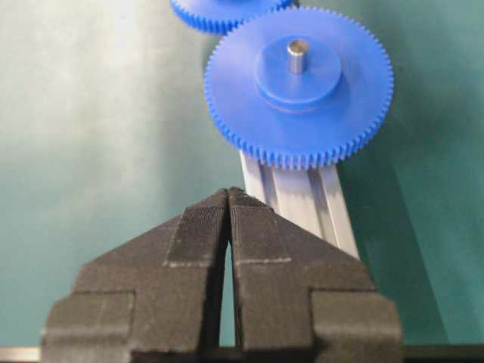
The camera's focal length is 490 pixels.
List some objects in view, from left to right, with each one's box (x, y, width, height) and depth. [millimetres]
blue plastic gear: [205, 8, 188, 161], 300 mm
aluminum rail: [240, 152, 119, 107], 309 mm
metal shaft: [287, 39, 22, 35], 287 mm

